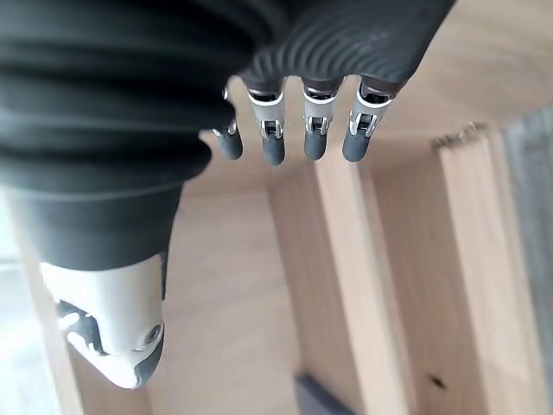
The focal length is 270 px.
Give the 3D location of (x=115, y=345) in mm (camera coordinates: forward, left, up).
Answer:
(84, 45, -38)

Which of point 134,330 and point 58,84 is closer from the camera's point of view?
point 58,84

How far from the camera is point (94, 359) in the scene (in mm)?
88

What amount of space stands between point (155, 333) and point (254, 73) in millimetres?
90

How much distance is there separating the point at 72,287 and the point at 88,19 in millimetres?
58

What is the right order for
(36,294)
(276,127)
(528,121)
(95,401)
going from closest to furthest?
(276,127) → (36,294) → (95,401) → (528,121)

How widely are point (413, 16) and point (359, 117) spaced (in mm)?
87

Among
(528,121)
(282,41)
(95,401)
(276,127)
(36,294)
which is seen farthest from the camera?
(528,121)

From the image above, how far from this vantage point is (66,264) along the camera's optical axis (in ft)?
0.203

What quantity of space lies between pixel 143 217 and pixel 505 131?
2.562 feet

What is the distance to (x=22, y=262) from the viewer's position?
23.3 cm

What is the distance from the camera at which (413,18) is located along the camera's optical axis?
6.2 centimetres

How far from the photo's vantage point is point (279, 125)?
0.161m

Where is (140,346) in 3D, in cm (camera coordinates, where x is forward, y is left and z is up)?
(8.9, 4.0, -4.1)

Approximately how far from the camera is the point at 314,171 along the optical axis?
464mm

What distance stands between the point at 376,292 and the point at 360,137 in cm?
31.7

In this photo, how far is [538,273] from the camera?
583mm

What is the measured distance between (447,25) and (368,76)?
0.236 m

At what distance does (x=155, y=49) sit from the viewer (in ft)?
0.143

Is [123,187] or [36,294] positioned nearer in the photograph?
[123,187]

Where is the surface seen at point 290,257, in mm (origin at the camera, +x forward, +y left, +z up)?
(609, -63, -81)

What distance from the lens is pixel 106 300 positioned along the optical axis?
0.233 ft

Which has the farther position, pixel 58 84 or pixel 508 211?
pixel 508 211
